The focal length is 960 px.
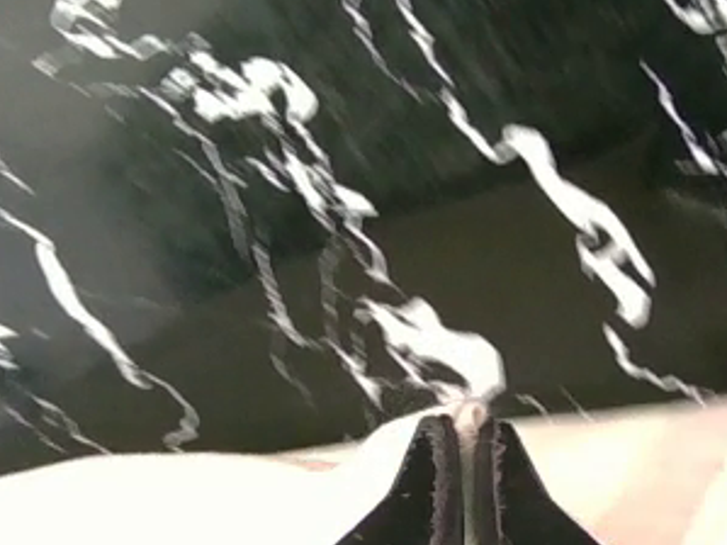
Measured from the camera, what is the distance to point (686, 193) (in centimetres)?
20.0

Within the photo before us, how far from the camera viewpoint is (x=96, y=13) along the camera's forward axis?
0.807ft

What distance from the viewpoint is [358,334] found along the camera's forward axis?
249 millimetres

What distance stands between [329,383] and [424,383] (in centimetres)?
2.8

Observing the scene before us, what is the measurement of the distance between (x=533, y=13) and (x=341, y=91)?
0.05 meters

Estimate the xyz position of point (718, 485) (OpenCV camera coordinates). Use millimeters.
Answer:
(80, 48, 205)

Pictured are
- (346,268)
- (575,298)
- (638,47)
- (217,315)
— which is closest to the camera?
(638,47)

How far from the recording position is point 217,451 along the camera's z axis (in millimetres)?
286

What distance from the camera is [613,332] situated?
219 mm

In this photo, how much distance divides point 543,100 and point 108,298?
0.14 metres

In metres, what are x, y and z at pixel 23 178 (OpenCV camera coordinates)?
(-0.093, -0.025, 0.277)

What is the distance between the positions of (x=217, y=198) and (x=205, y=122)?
0.02m

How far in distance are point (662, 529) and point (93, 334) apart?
171 millimetres

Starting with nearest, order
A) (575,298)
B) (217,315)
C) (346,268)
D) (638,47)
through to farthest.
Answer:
(638,47) → (575,298) → (346,268) → (217,315)

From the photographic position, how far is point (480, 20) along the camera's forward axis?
20.6 centimetres

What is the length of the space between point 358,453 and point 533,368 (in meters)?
0.06

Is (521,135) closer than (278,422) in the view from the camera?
Yes

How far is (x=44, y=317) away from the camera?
0.29 meters

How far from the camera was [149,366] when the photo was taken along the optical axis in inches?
11.16

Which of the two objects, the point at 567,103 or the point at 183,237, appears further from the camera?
the point at 183,237

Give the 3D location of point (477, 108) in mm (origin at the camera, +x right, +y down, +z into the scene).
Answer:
(26, -37, 213)

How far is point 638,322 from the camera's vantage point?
0.22 meters
